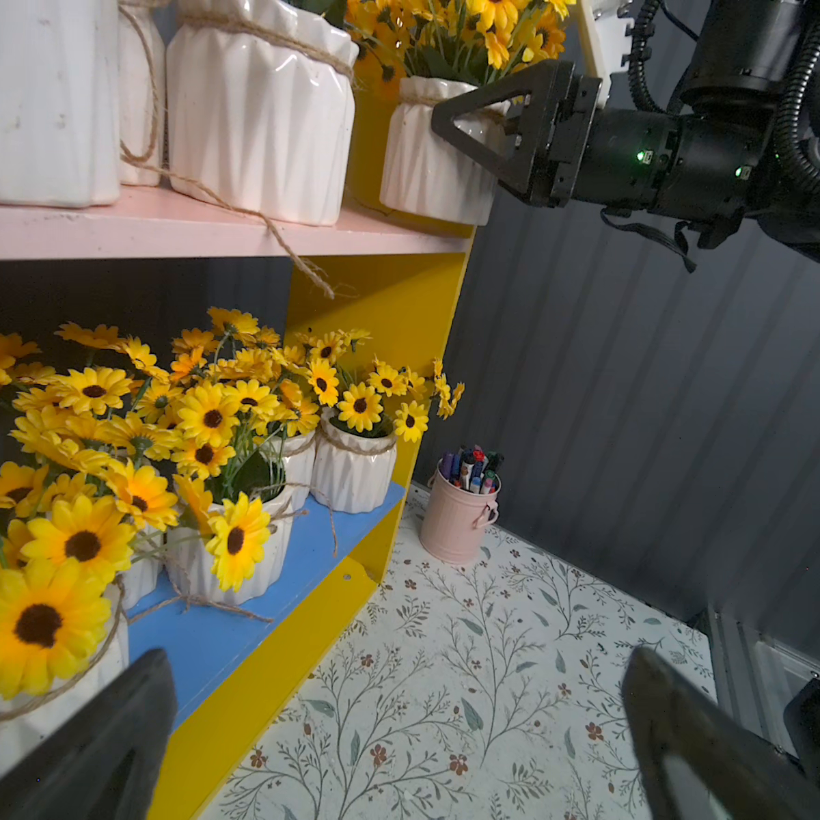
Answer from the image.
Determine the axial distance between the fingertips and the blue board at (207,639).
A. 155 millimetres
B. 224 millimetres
A
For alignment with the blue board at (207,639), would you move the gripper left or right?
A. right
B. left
B
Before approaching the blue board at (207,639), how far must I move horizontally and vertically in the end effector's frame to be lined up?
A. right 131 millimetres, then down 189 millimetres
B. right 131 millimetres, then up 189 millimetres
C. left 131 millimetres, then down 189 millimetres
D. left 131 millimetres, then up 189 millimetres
C
